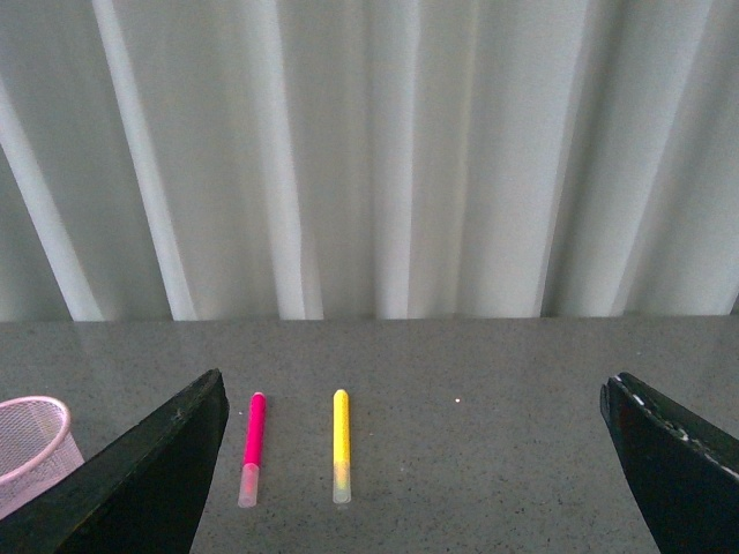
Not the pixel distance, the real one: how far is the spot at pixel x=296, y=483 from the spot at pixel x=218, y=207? about 36.7 centimeters
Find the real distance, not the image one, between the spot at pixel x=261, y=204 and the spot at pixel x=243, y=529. about 38.3 centimeters
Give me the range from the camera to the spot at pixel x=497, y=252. about 62.9 centimeters
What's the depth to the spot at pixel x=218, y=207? about 60.8 centimeters
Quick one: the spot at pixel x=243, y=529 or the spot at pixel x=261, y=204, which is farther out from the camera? the spot at pixel x=261, y=204
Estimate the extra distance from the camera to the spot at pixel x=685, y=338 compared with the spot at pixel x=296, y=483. about 19.0 centimeters
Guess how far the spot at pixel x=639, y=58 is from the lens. about 50.5 centimeters
